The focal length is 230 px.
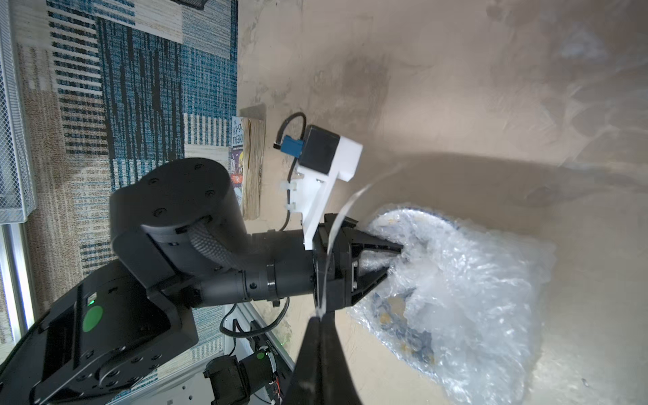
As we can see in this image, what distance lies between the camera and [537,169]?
6.45 inches

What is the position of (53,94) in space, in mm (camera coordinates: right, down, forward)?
(-498, -185, 423)

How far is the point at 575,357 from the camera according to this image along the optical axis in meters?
0.157

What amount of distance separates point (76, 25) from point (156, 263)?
56.4cm

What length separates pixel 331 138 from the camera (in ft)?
0.575

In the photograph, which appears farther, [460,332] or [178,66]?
[178,66]

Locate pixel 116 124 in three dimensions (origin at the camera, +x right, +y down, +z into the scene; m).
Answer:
(-0.438, -0.153, 0.489)

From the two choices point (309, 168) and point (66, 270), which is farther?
point (66, 270)

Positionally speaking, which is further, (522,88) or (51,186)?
(51,186)

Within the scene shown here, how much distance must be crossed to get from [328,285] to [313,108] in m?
0.253

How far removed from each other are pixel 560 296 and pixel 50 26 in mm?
777

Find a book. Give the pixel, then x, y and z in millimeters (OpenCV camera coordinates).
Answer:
(245,168), at (-150, -61, 459)

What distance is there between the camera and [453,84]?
0.657ft

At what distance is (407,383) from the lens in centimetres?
25.7

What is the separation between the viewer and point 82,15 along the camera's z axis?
424 mm

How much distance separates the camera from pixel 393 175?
25.1 cm

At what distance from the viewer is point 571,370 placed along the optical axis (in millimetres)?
159

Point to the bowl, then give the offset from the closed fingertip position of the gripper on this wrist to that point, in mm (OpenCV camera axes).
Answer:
(403,326), offset (73, 52, 105)

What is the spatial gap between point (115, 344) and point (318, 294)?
0.431 ft
